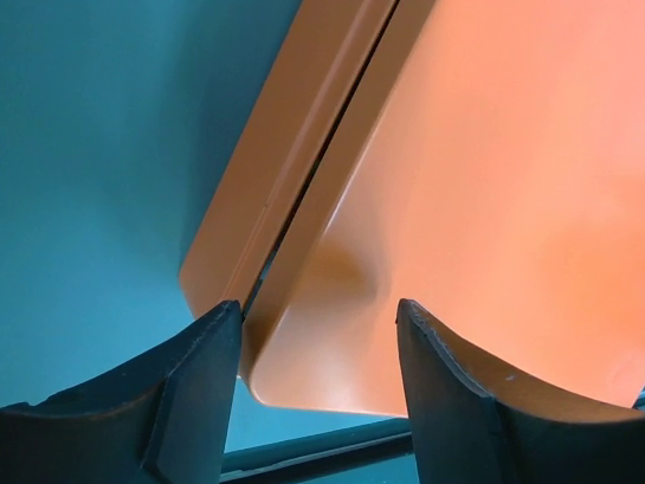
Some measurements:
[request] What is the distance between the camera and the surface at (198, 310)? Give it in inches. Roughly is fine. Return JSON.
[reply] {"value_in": 7}
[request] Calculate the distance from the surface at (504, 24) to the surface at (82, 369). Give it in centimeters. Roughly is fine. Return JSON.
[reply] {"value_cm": 22}
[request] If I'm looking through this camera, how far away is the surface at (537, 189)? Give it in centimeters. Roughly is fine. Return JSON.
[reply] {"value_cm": 18}
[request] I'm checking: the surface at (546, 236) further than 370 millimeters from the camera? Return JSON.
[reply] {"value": false}
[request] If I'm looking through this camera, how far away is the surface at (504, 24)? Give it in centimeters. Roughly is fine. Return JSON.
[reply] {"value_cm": 14}
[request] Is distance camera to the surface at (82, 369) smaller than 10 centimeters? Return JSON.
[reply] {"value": false}
